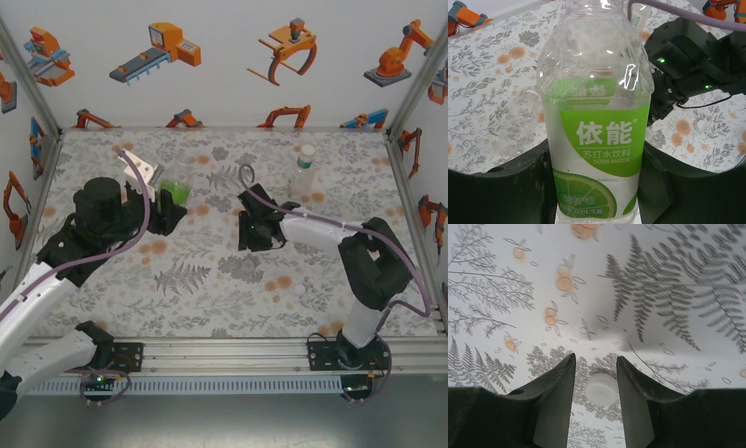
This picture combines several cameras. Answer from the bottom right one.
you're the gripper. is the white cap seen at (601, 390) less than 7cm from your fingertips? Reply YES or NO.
YES
